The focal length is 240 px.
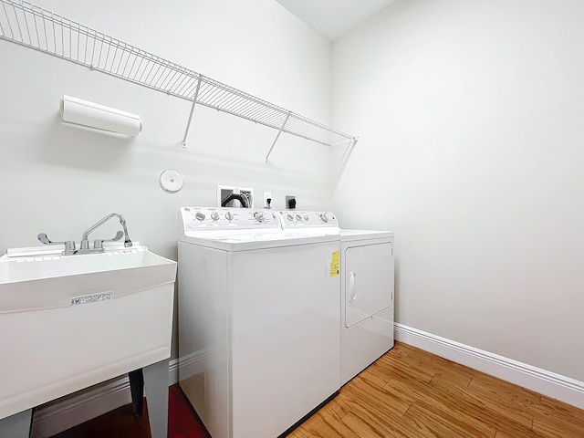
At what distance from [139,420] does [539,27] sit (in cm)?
305

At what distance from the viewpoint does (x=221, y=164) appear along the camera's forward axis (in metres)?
1.70

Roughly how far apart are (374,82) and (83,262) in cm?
243

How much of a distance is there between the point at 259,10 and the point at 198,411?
8.91 ft

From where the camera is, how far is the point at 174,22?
150cm

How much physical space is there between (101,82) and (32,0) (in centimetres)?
38

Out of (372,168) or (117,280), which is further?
(372,168)

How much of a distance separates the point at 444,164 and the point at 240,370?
182cm

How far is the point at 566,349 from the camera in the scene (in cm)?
133

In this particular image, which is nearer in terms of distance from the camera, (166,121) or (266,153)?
(166,121)

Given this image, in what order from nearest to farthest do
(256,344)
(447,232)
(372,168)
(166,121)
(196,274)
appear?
1. (256,344)
2. (196,274)
3. (166,121)
4. (447,232)
5. (372,168)

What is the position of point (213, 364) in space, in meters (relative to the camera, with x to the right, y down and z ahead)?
(-0.35, 0.65, 1.08)

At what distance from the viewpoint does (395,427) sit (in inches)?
46.4

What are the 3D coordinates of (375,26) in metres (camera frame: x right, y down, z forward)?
(0.73, -1.70, 2.15)

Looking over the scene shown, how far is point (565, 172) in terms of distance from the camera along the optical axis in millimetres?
1329

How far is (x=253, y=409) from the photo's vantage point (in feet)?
3.34

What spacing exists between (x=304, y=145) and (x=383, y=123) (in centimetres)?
71

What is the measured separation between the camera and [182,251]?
1.36 metres

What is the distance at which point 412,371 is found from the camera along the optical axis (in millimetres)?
1606

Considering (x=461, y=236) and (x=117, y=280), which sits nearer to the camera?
(x=117, y=280)

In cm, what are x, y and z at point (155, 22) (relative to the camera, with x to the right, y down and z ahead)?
(-80, -115, 143)

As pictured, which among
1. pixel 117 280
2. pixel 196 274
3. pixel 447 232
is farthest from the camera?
pixel 447 232

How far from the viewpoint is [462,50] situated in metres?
1.68
